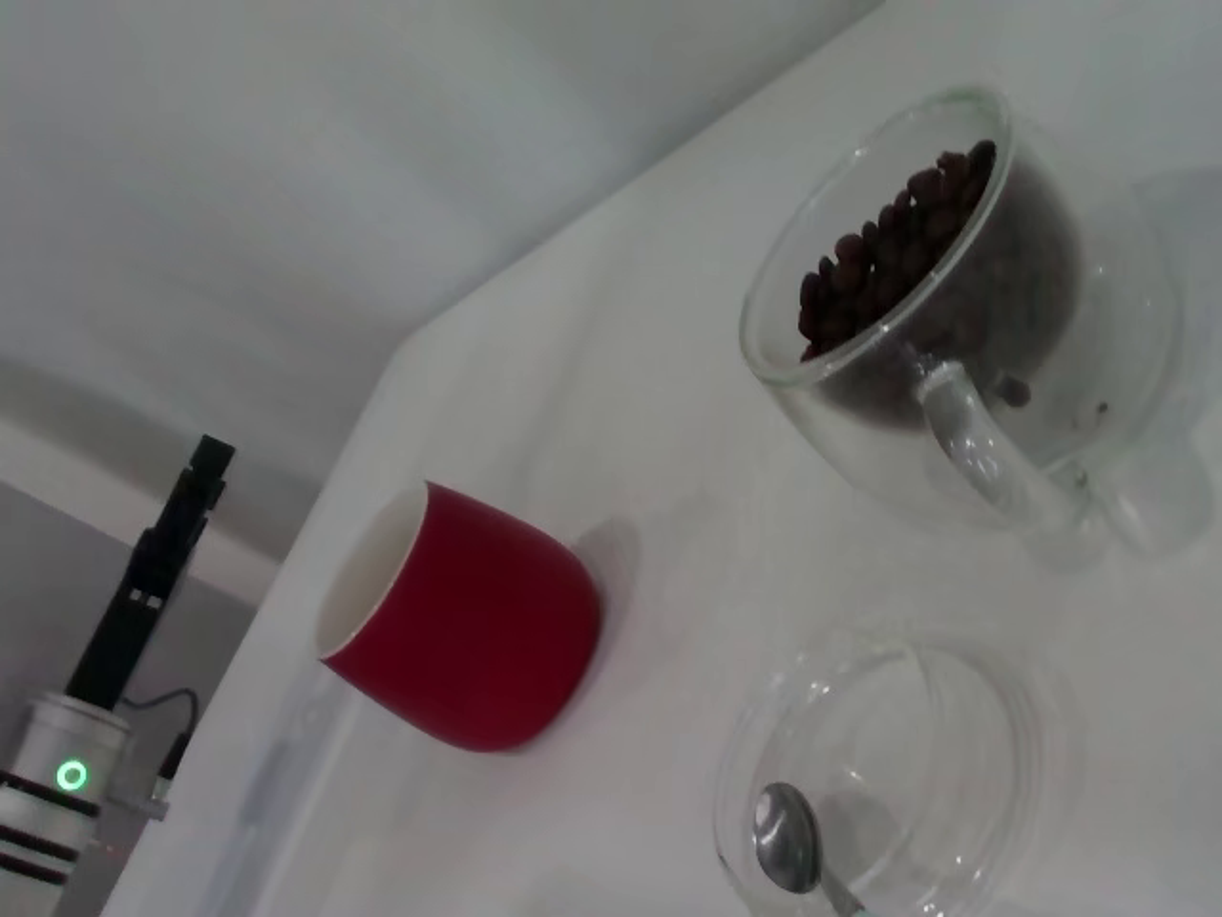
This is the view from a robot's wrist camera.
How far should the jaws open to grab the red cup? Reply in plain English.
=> From the image, the width of the red cup is estimated at 110 mm.
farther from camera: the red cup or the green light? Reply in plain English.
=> Of the red cup and the green light, the camera is farther from the green light.
